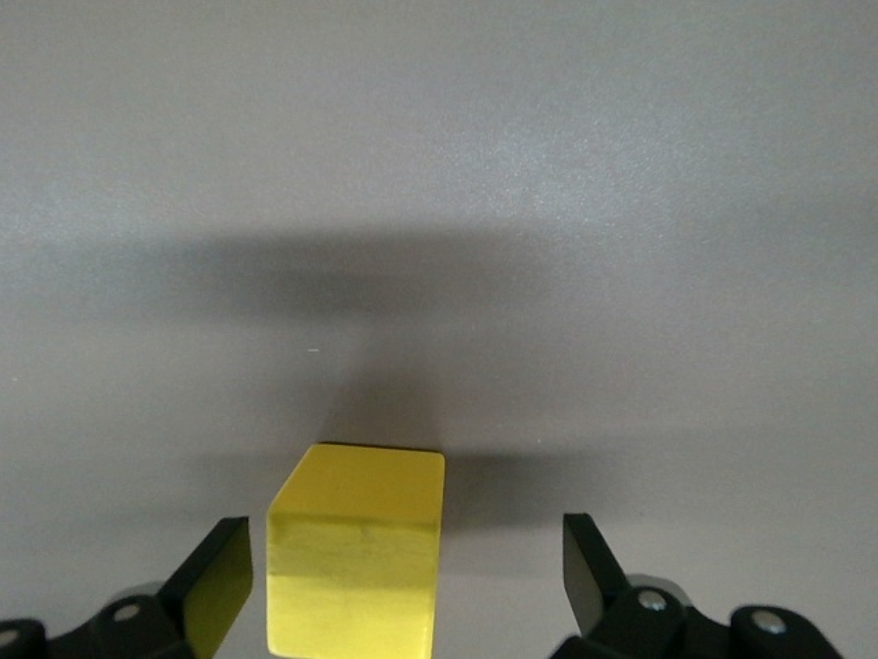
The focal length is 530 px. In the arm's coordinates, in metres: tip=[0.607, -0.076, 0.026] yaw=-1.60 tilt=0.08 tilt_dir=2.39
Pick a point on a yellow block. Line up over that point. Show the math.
Yellow block: at (360, 551)
Going straight down, the gripper lands at: (407, 525)
Offset right in the image ≈ -0.012 m
Offset up in the image ≈ 0.002 m
Image right, in the arm's axes = (cos(yaw), sin(yaw)) = (cos(-1.60), sin(-1.60)) = (-0.029, -1.000)
Image up, in the arm's axes = (-sin(yaw), cos(yaw)) = (1.000, -0.029)
Move = offset right × image right + offset up × image up = -0.012 × (-0.029, -1.000) + 0.002 × (1.000, -0.029) = (0.002, 0.012) m
Target = tip + move = (0.607, -0.076) + (0.002, 0.012) = (0.609, -0.064) m
Distance to move = √(0.002² + 0.012²) = 0.012 m
Already lined up (within 0.02 m)? 0.012 < 0.02, so yes
